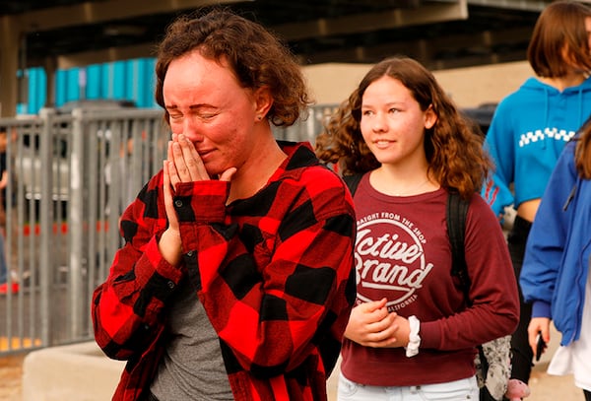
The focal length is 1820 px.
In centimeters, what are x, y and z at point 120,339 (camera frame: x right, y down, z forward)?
(-39, 31, 402)

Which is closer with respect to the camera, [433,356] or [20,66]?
[433,356]

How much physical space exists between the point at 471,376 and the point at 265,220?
222cm

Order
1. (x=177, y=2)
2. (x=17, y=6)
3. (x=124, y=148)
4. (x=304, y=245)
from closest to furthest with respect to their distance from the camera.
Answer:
(x=304, y=245) → (x=124, y=148) → (x=177, y=2) → (x=17, y=6)

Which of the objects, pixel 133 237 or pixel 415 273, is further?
pixel 415 273

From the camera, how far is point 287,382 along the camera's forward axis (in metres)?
3.96

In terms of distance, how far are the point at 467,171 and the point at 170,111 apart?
2.23 metres

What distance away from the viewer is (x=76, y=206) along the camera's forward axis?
1336 centimetres

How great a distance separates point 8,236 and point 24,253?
175 mm

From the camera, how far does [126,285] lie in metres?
4.04

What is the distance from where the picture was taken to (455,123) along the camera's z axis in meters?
6.31

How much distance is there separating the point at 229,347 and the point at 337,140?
9.22ft

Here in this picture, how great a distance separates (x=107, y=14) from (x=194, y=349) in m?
38.9

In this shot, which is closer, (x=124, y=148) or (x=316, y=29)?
(x=124, y=148)

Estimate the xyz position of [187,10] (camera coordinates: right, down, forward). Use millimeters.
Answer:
(-2217, -3908, 37402)

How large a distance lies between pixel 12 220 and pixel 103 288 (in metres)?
9.77

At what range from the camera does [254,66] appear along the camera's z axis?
402 cm

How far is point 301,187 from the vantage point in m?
3.99

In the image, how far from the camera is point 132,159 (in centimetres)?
1314

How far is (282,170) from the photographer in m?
4.08

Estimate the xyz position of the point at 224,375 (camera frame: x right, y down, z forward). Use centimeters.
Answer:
(-16, 39, 400)

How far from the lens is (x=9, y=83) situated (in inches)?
1952

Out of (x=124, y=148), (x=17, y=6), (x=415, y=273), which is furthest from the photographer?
(x=17, y=6)
